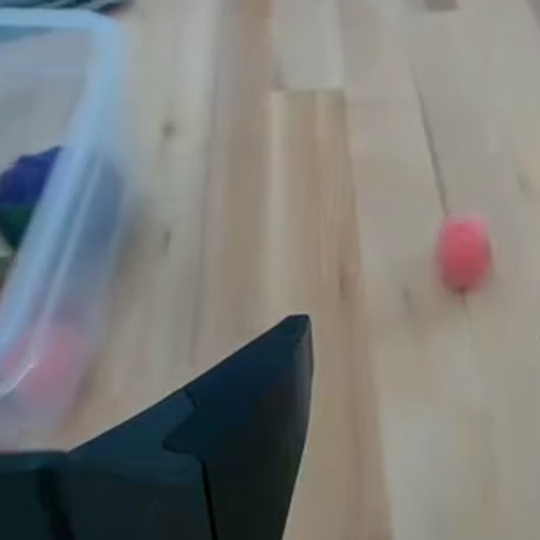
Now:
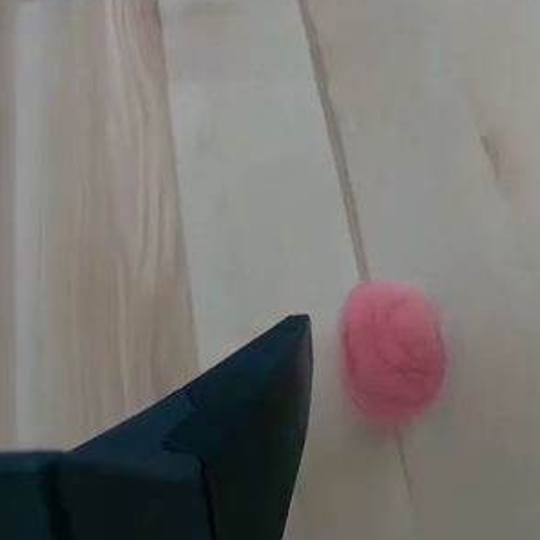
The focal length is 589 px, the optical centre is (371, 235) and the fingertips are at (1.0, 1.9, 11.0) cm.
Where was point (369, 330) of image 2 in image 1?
[451, 236]
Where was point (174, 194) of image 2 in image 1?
[351, 185]
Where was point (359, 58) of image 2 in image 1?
[451, 132]
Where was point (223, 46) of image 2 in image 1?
[378, 120]
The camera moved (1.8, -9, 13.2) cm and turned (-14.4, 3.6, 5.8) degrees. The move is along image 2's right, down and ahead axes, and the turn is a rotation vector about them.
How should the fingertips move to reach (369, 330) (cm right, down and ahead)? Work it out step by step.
Match in image 1: (451, 236)
Lens distortion: small
Without the rotation = (451, 236) rotated by (14.4, -3.6, -5.8) degrees = (408, 79)
Parallax in y = 79 − 330 = -251 px
Pixels from centre = 79 − 235 = -156 px
Depth = (focal length × move down − pixels from centre × move ahead) ÷ parallax = (589 × (-9) − (-156) × 13.2) ÷ (-251) = (-5301 − (-2059.2)) ÷ (-251) = -3241.8 ÷ (-251) = 12.9 cm
Right of the camera = (x − centre x) × depth ÷ focal length = (369 − 371) × 12.9 ÷ 589 = 0.0 cm
Down from the camera = (y − centre y) × depth ÷ focal length = (330 − 235) × 12.9 ÷ 589 = 2.1 cm
Offset = (right, down, depth) − fingertips = (0.0, 2.1, 12.9) − (1.0, 1.9, 11.0) = (-1.0, 0.2, 1.9) cm
Is that point where the fingertips would close? no
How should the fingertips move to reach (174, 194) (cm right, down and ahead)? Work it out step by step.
Match in image 1: (351, 185)
Lens distortion: small
Without the rotation = (351, 185) rotated by (14.4, -3.6, -5.8) degrees = (298, 33)
Parallax in y = 33 − 194 = -161 px
Pixels from centre = 33 − 235 = -202 px
Depth = (focal length × move down − pixels from centre × move ahead) ÷ parallax = (589 × (-9) − (-202) × 13.2) ÷ (-161) = (-5301 − (-2666.4)) ÷ (-161) = -2634.6 ÷ (-161) = 16.4 cm
Right of the camera = (x − centre x) × depth ÷ focal length = (174 − 371) × 16.4 ÷ 589 = -5.5 cm
Down from the camera = (y − centre y) × depth ÷ focal length = (194 − 235) × 16.4 ÷ 589 = -1.1 cm
Offset = (right, down, depth) − fingertips = (-5.5, -1.1, 16.4) − (1.0, 1.9, 11.0) = (-6.5, -3.0, 5.4) cm
Is that point where the fingertips would close? no
